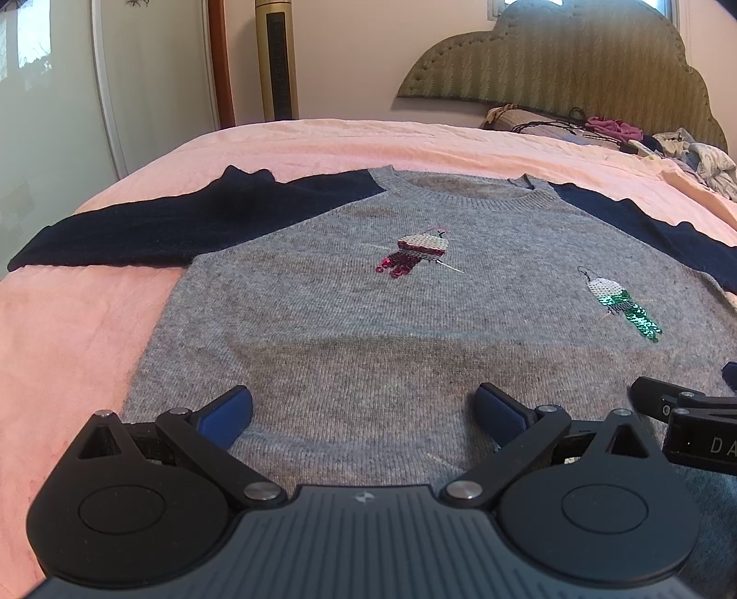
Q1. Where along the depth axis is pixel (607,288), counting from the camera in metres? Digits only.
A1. 0.203

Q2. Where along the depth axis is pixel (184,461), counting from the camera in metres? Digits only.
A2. 0.073

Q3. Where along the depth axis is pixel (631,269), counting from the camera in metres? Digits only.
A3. 0.215

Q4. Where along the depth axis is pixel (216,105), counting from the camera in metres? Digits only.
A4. 1.282

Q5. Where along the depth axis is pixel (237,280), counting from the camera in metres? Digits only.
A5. 0.212

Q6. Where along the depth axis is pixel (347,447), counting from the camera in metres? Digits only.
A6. 0.134

